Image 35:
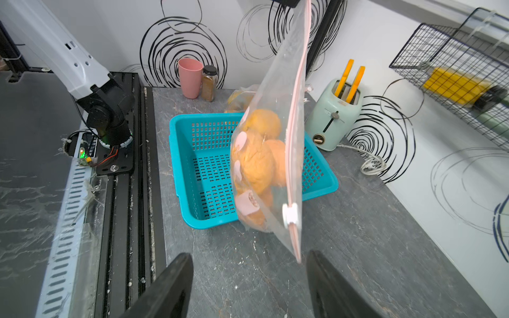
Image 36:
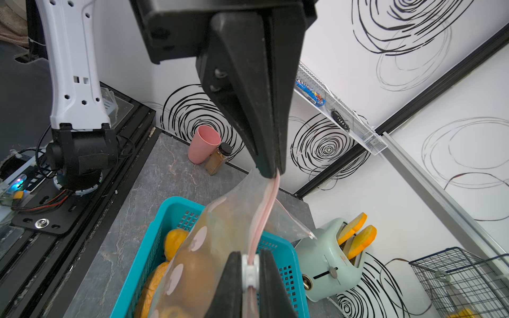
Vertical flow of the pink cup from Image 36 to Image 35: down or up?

up

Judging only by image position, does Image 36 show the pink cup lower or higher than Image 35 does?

lower

